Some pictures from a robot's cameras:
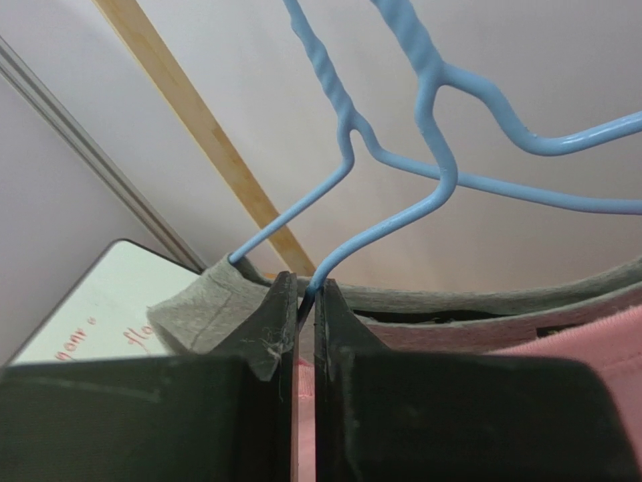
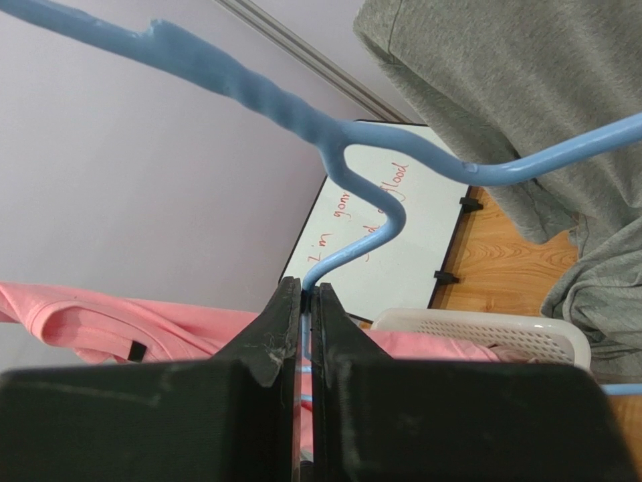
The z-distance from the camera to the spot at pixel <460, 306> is 703 mm.
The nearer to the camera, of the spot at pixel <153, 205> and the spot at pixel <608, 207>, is the spot at pixel <608, 207>.
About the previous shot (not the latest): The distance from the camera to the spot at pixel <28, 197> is 719 mm.
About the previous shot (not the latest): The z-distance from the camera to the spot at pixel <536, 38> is 328 mm.
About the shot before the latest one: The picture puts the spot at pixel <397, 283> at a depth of 676 mm.
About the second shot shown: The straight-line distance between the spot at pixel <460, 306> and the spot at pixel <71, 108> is 769 mm.
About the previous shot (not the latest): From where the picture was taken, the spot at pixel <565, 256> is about 484 mm away.
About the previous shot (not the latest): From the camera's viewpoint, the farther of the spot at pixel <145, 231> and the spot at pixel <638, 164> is the spot at pixel <145, 231>.
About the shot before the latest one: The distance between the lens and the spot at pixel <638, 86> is 322 mm.
